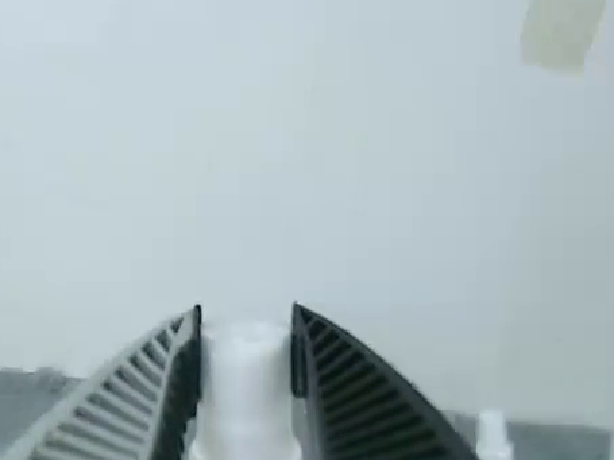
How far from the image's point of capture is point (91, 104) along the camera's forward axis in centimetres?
54.1

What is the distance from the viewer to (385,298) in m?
0.60

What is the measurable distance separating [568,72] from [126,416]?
0.52 meters

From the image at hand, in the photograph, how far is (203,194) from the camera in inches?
22.52

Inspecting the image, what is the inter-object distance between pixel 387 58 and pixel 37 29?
0.30m

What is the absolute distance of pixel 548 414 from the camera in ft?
2.08

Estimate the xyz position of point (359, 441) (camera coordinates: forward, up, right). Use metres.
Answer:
(0.088, -0.030, 0.008)

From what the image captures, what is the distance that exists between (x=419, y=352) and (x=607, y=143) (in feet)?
0.86

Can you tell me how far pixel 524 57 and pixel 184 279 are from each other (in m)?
0.37

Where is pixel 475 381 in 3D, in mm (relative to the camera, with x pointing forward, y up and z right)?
(630, -153, 171)

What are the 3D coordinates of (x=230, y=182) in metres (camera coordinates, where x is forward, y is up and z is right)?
(0.570, 0.045, -0.073)

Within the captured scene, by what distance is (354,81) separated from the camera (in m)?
0.53

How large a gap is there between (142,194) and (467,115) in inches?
12.08

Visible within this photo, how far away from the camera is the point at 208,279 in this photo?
59.6cm

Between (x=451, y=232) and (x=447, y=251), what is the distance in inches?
0.76

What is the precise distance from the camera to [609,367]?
1.986ft

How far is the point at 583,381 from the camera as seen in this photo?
610 millimetres

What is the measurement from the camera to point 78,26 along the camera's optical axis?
1.698 ft
